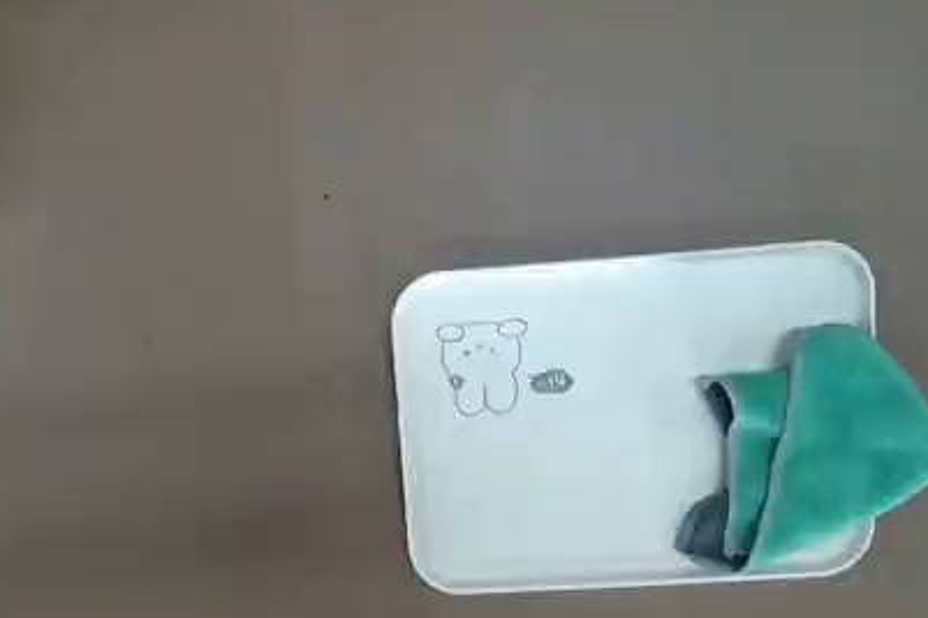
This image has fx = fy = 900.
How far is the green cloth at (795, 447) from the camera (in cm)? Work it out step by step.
Physical size ≈ 10.9 cm
Edge pixels: (759, 374), (838, 533)
Size in pixels = √((838 − 759)² + (533 − 374)²) = 178 px
Distance from the camera = focal length × physical size ÷ size in pixels = 900 × 10.9 ÷ 178 = 55.1 cm
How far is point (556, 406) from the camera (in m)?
0.600
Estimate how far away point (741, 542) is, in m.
0.577
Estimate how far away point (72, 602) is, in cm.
65.4
